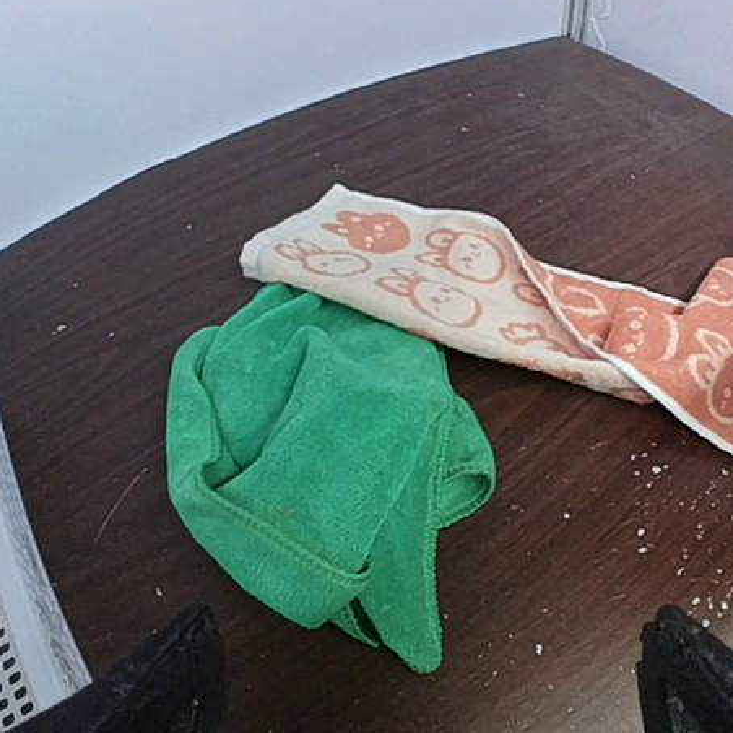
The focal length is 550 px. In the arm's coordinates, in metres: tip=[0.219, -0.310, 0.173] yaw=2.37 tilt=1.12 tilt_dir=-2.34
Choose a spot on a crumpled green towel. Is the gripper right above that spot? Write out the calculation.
Crumpled green towel: at (325, 457)
Going straight down, the gripper lands at: (432, 701)
Offset right in the image ≈ -0.047 m
Offset up in the image ≈ 0.096 m
Image right, in the arm's axes = (cos(yaw), sin(yaw)) = (cos(2.37), sin(2.37)) = (-0.717, 0.697)
Image up, in the arm's axes = (-sin(yaw), cos(yaw)) = (-0.697, -0.717)
Move = offset right * image right + offset up * image up = -0.047 * (-0.717, 0.697) + 0.096 * (-0.697, -0.717) = (-0.033, -0.102) m
Target = tip + move = (0.219, -0.310) + (-0.033, -0.102) = (0.186, -0.412) m
Distance to move = sqrt((-0.033)^2 + (-0.102)^2) = 0.107 m
Lined up (within 0.02 m)? 0.107 >= 0.02, so no
